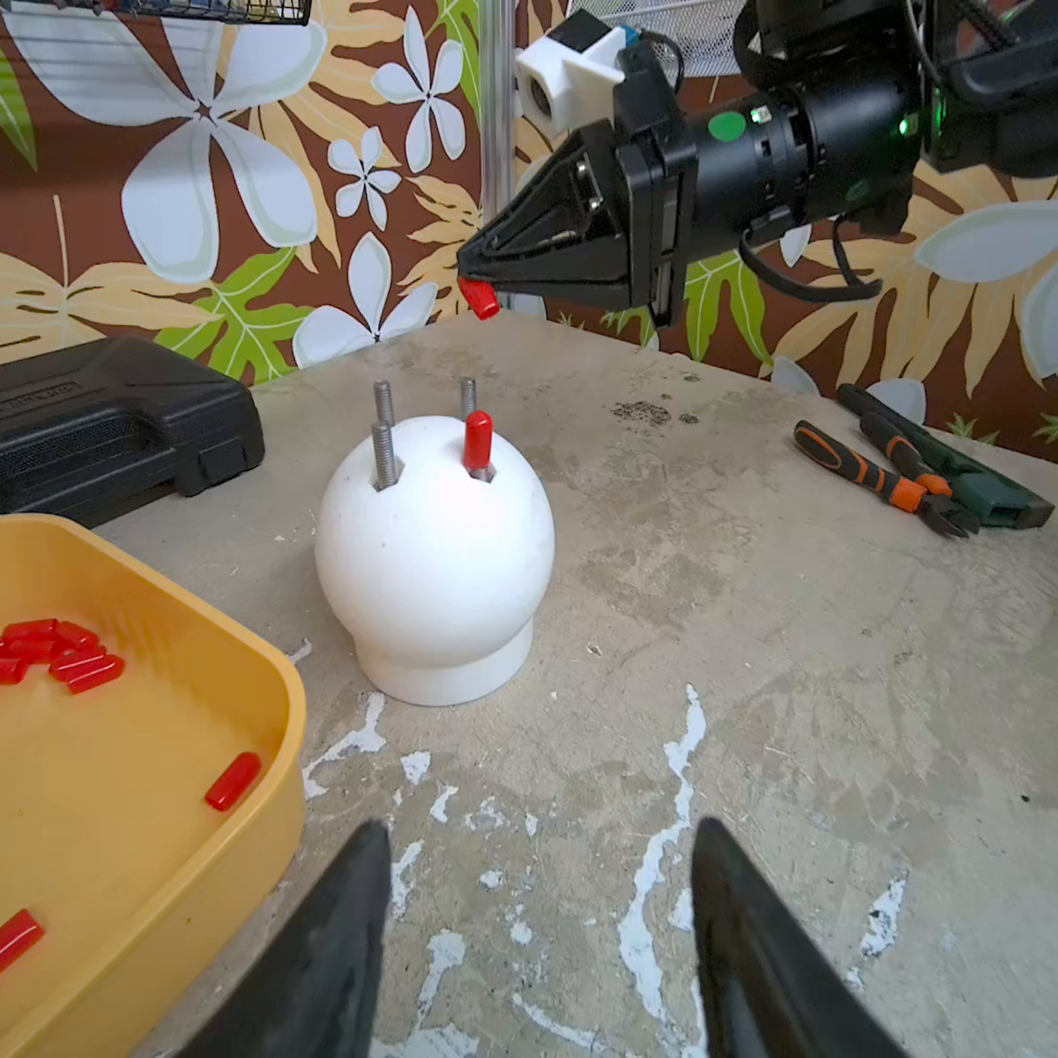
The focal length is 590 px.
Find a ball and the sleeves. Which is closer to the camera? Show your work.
Ball: at (438, 569), depth: about 25.4 cm
Sleeves: at (14, 660), depth: about 29.5 cm
Comparison: 25.4 < 29.5
Closer: ball
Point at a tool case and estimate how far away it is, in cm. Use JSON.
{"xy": [7, 439], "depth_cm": 36.2}
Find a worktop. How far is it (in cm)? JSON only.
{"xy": [803, 688], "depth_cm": 31.7}
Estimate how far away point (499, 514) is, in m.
0.26
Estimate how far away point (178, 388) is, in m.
0.43
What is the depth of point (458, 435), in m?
0.28
